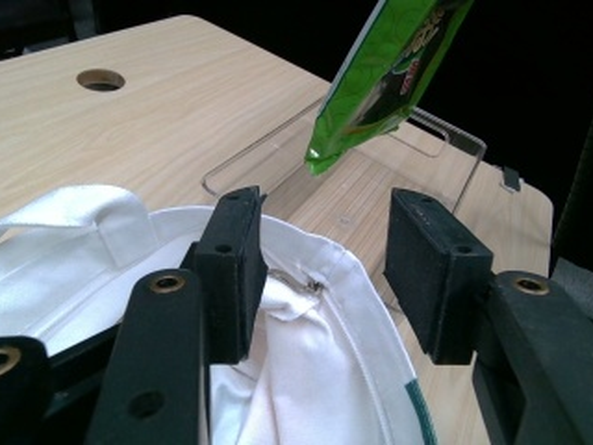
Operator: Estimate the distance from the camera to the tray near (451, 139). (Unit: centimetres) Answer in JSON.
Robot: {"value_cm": 43.0}
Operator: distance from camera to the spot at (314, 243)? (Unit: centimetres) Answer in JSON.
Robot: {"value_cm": 21.4}
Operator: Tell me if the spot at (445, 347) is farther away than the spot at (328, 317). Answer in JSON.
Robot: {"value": false}
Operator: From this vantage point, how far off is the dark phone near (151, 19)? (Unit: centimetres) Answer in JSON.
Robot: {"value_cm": null}
